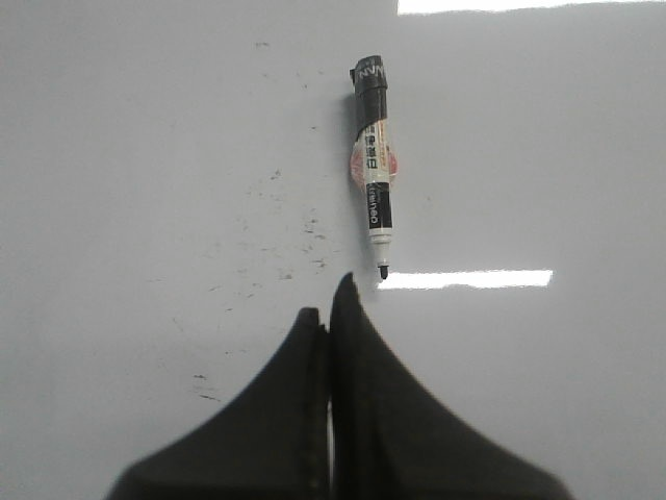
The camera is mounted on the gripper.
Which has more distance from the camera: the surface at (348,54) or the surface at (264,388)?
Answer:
the surface at (348,54)
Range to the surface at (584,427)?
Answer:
30.7 cm
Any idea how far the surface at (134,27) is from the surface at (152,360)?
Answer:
22.5 cm
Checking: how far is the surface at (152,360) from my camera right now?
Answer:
31.8 cm
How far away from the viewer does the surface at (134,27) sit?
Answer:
35.5 cm
